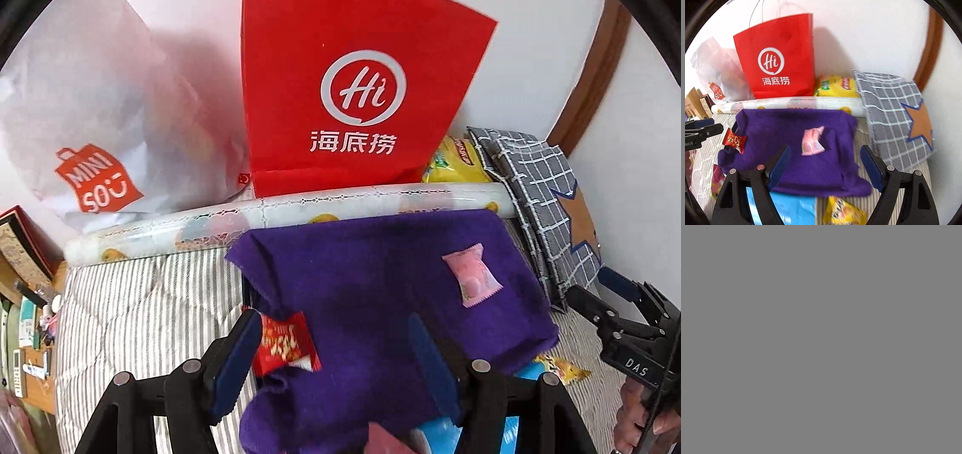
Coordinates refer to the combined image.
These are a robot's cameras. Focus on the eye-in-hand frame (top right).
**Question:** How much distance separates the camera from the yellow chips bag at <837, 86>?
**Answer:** around 34.0 centimetres

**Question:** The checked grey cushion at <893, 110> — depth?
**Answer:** around 26.9 centimetres

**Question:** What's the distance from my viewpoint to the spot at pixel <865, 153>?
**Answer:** around 9.5 centimetres

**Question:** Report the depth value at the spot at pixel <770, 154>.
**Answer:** around 22.4 centimetres

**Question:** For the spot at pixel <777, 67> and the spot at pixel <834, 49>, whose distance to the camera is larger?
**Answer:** the spot at pixel <834, 49>

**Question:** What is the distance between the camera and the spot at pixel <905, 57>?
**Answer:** around 29.2 centimetres

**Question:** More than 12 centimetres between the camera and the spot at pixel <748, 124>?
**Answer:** yes

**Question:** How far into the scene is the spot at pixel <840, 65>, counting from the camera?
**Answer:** around 35.9 centimetres

